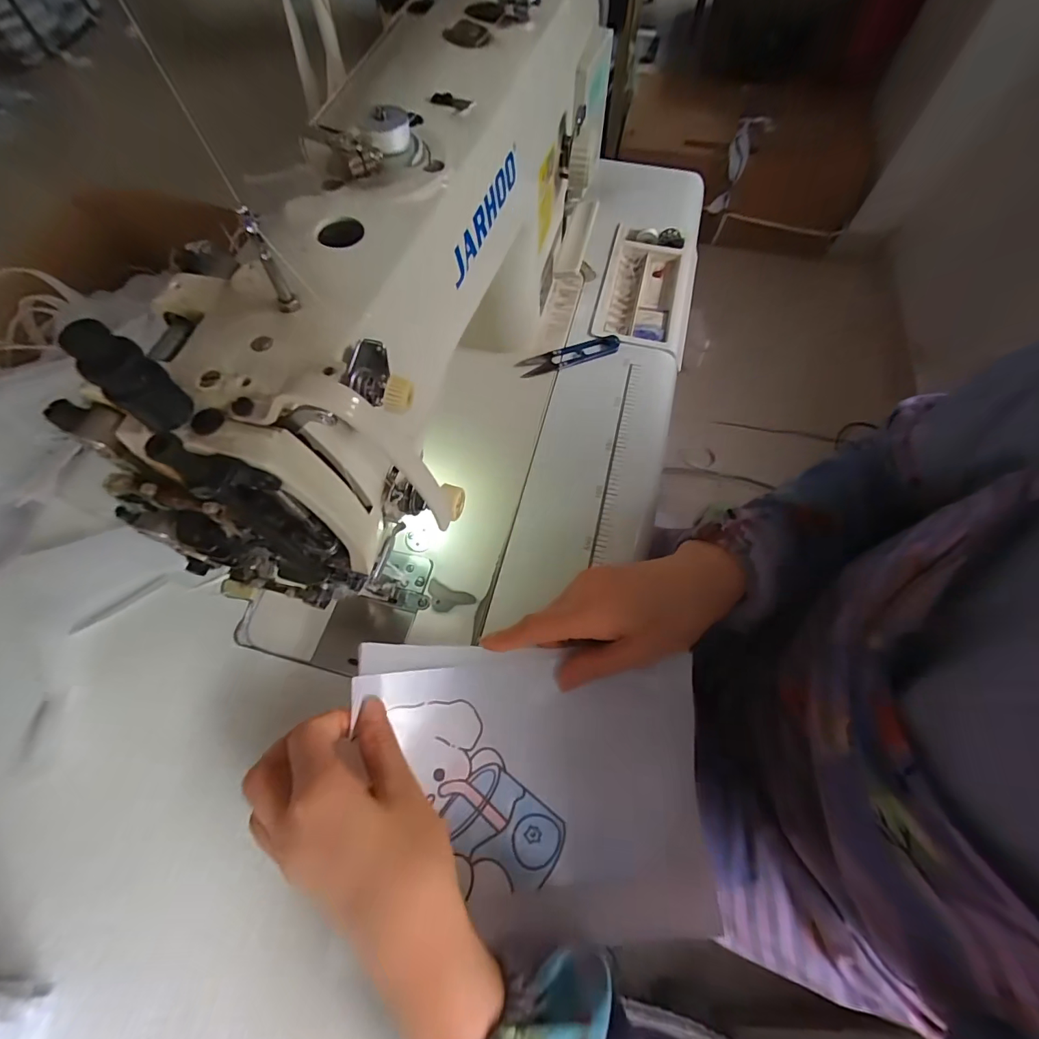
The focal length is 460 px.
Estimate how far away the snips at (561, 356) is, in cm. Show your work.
Endpoints: (522, 374), (620, 343)
Real span ≈ 10.4 cm
Span in pixels = √((620 - 522)² + (374 - 343)²) = 103 px
Distance from the camera = focal length × real span / span in pixels = 460 × 10.4 / 103 = 46.4 cm
